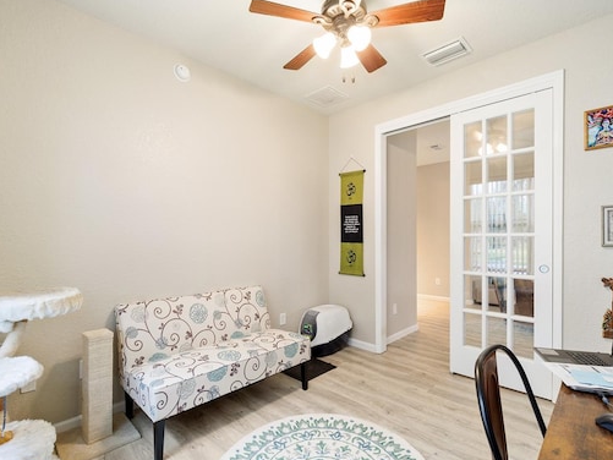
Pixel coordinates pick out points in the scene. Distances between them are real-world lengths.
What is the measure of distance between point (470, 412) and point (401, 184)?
8.30 feet

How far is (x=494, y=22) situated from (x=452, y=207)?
1.40m

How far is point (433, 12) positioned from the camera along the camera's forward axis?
1.72 metres

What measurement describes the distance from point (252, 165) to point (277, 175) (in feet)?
1.05

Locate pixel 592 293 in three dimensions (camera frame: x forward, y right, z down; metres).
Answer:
(2.15, 2.01, 0.45)

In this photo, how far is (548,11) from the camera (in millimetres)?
2111

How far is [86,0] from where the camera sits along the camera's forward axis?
207 cm

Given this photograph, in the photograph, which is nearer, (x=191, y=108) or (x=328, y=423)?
(x=328, y=423)

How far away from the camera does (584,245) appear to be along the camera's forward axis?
86.4 inches

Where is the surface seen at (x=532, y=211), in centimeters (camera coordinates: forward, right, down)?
(243, 178, -14)

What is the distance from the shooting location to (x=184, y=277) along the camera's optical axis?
8.50 feet

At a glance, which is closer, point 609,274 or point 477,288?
point 609,274

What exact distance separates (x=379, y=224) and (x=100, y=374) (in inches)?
107

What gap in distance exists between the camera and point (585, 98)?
87.0 inches

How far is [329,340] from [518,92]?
280 cm

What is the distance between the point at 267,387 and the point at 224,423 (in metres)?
0.56

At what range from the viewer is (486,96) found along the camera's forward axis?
8.70ft

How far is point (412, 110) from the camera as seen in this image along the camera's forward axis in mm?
3121

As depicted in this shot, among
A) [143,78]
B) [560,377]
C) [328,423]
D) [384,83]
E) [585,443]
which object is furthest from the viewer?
[384,83]

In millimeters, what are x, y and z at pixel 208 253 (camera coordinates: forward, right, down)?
(2751, -862, 216)

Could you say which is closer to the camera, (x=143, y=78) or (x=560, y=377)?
(x=560, y=377)

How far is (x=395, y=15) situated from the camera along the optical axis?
1781 mm

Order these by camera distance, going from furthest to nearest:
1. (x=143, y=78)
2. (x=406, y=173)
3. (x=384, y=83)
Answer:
(x=406, y=173)
(x=384, y=83)
(x=143, y=78)
